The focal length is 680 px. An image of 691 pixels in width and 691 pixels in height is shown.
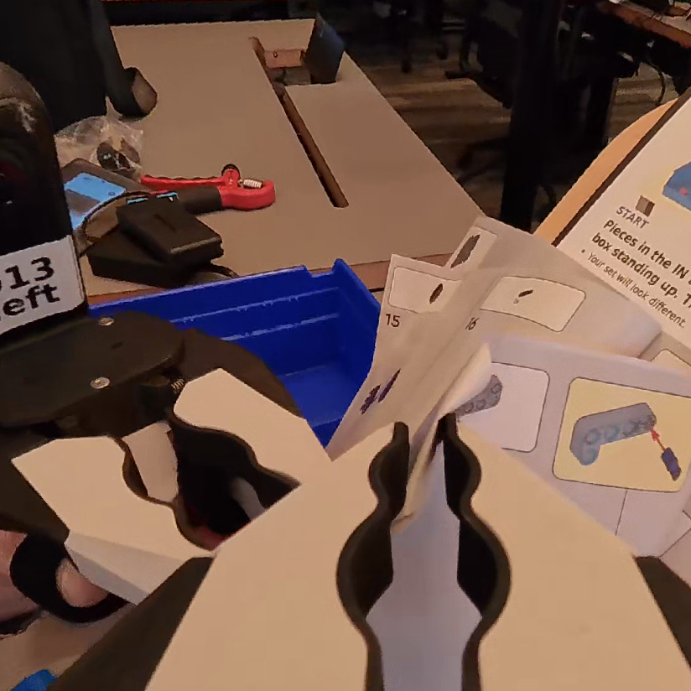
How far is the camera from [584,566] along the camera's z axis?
0.085 meters

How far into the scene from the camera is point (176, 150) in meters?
1.096

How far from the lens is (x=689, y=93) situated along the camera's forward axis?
0.284 metres

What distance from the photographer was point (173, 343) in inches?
9.73

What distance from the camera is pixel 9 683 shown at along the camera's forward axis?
0.410m

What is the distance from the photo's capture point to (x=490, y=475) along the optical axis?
0.108 metres

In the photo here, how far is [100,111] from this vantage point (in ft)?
3.762

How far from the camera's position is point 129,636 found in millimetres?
79
